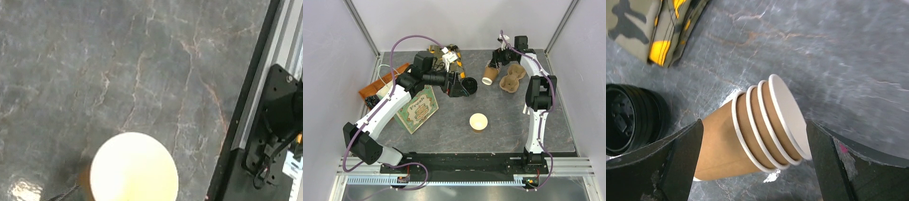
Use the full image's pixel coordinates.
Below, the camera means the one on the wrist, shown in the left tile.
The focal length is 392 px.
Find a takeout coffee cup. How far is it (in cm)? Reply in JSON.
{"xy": [133, 181], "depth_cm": 43.7}
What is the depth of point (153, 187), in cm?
40.6
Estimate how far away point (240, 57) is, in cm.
61.2
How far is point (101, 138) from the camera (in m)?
0.448
